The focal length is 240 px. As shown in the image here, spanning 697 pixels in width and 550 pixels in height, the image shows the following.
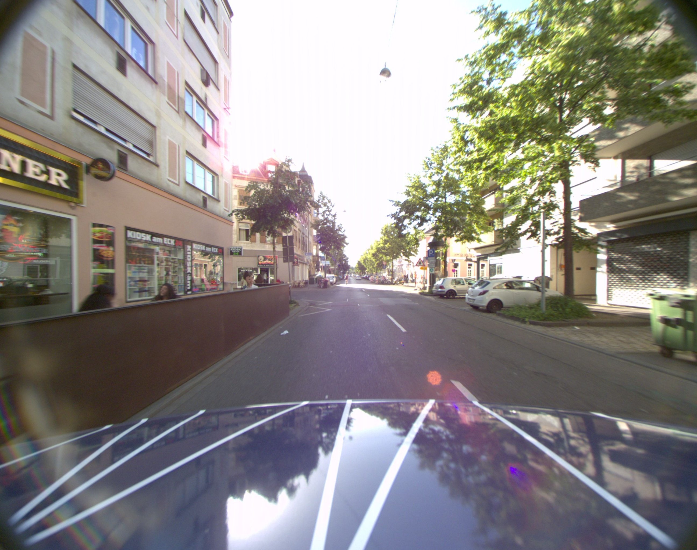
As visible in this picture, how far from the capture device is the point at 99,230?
6497 mm

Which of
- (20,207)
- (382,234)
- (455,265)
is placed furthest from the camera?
(382,234)

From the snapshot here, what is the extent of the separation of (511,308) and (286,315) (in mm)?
9073

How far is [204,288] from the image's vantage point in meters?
11.5

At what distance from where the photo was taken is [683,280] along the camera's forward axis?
9.06 m

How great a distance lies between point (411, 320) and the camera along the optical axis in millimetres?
9077

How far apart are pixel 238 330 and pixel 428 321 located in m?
6.61

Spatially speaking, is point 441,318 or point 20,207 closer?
point 20,207

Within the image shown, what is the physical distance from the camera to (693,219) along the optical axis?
8.86 m

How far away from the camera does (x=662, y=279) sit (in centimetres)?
973

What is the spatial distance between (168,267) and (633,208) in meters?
18.0

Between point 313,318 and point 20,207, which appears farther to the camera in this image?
point 313,318

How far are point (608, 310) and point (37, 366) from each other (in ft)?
57.5

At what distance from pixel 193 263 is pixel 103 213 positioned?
4.03 m

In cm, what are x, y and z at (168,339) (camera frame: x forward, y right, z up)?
(331, -245, -83)

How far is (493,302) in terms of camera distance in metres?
10.1

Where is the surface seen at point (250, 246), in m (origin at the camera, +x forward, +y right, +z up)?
(26.56, -10.76, 3.40)

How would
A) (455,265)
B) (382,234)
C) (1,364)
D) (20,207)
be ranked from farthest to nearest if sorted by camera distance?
1. (382,234)
2. (455,265)
3. (20,207)
4. (1,364)

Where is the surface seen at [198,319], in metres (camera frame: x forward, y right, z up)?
(3.96, -2.46, -0.68)

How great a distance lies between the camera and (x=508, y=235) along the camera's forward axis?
10.3 metres

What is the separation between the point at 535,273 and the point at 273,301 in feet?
56.8

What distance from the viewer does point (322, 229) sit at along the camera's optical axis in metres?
32.7

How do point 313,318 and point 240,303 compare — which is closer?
point 240,303
